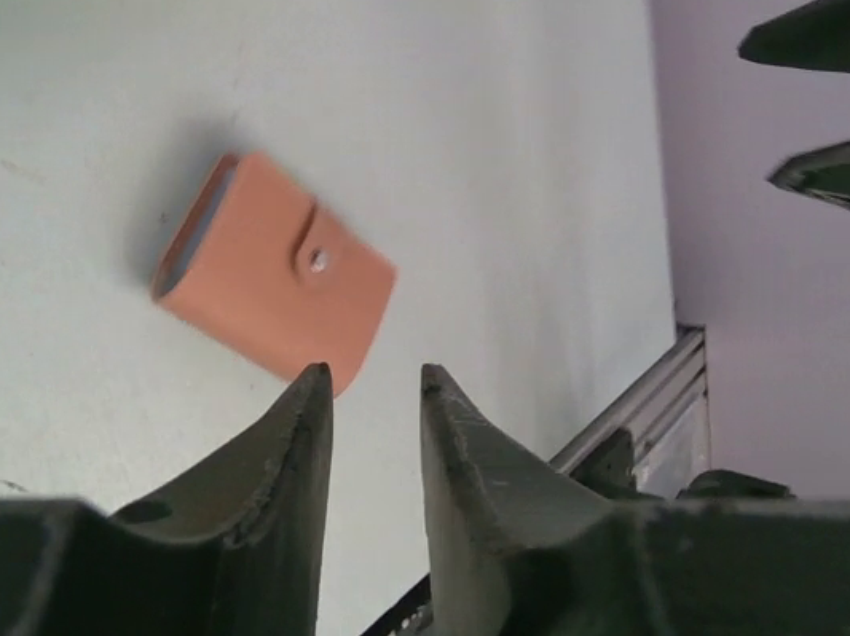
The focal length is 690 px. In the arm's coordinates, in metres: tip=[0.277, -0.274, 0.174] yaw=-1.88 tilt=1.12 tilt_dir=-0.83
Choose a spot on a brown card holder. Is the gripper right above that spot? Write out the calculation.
Brown card holder: pixel (271, 278)
Where the gripper would land: (77, 350)
Error right in the image ≈ 0.070 m
Error up in the image ≈ 0.029 m
Image right, in the arm's axes = (cos(yaw), sin(yaw)) = (cos(-1.88), sin(-1.88)) = (-0.304, -0.953)
Image up, in the arm's axes = (-sin(yaw), cos(yaw)) = (0.953, -0.304)
Move = error right × image right + error up × image up = 0.070 × (-0.304, -0.953) + 0.029 × (0.953, -0.304) = (0.006, -0.076) m
Target = tip + move = (0.277, -0.274) + (0.006, -0.076) = (0.283, -0.350) m
Length of the move = √(0.006² + (-0.076)²) = 0.076 m
Lined up (within 0.02 m)? 0.076 ≥ 0.02, so no
